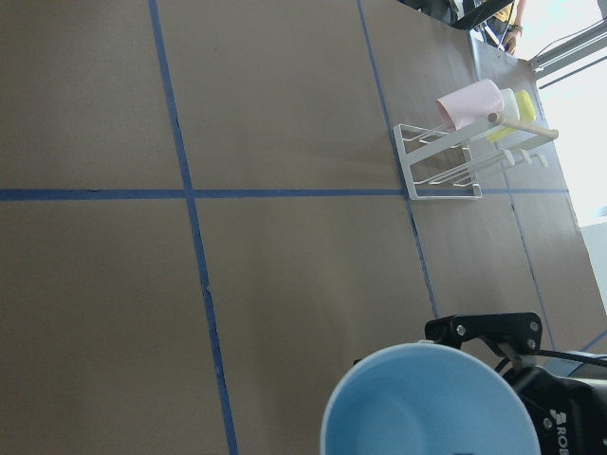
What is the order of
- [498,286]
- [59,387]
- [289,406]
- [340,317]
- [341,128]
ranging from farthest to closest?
1. [498,286]
2. [341,128]
3. [340,317]
4. [289,406]
5. [59,387]

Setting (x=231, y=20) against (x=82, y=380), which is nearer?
(x=82, y=380)

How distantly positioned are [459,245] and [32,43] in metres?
0.699

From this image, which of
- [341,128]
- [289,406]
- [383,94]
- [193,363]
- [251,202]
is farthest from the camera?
[383,94]

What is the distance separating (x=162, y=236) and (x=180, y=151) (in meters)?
0.100

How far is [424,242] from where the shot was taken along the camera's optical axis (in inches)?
29.07

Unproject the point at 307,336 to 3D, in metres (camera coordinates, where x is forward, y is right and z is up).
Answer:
(0.532, 0.005, -0.128)

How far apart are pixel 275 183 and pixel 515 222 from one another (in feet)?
2.198

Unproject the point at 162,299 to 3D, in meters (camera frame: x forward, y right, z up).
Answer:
(0.429, -0.137, -0.067)

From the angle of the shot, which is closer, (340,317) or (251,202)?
(251,202)

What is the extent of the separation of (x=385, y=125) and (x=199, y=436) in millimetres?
552

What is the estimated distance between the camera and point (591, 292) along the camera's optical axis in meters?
1.193

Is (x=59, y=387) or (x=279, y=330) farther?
(x=279, y=330)

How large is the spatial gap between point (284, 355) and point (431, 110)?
1.935 ft

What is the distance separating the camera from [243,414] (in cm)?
45.3

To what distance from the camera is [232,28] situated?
576 millimetres

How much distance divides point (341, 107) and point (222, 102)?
0.719 feet

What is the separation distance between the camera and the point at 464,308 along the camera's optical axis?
0.767 m

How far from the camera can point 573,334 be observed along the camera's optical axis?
3.426 ft

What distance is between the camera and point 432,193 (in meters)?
0.792

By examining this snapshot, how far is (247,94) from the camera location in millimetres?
564

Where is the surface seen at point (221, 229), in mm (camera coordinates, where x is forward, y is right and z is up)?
(491, -92, 0)

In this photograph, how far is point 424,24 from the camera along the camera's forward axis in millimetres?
939
